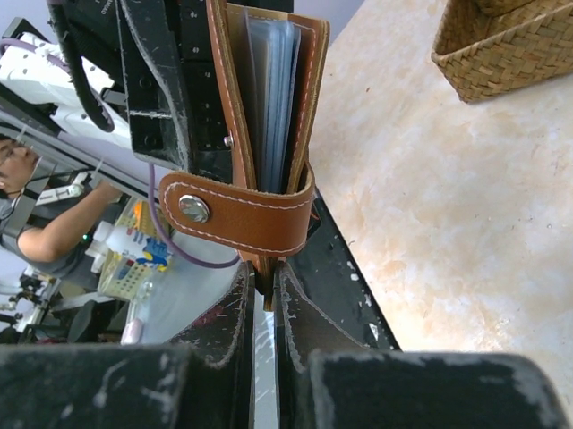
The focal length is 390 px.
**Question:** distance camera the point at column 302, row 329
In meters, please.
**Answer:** Its depth is about 0.08 meters.

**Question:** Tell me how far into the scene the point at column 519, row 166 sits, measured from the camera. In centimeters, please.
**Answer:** It's roughly 29 centimeters from the lens.

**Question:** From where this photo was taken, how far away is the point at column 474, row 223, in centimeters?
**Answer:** Looks like 30 centimeters.

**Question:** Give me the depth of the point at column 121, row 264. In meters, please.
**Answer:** Around 0.87 meters.

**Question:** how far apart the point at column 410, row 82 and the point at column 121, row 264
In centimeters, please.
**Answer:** Roughly 72 centimeters in a straight line.

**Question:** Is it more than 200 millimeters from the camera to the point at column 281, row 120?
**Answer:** no

